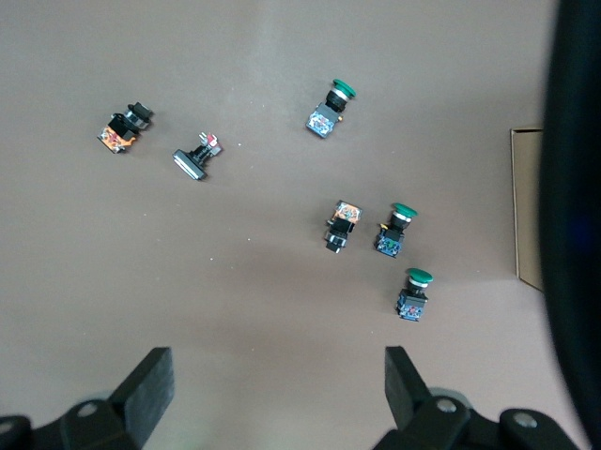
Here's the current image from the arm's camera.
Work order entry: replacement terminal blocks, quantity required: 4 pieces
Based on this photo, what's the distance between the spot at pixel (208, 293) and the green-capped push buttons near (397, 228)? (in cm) 31.4 cm
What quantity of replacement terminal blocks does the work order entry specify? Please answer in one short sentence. The work order entry specifies 4 pieces.
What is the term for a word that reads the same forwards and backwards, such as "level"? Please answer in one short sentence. Such a word is called a palindrome.
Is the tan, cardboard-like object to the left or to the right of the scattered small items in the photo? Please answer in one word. Right
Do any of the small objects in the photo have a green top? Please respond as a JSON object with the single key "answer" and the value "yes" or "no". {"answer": "yes"}
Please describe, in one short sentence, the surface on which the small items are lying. The small items are lying on a smooth, plain grey surface.
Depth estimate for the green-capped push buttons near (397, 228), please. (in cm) 55.1 cm
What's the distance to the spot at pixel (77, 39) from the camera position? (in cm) 50.0 cm
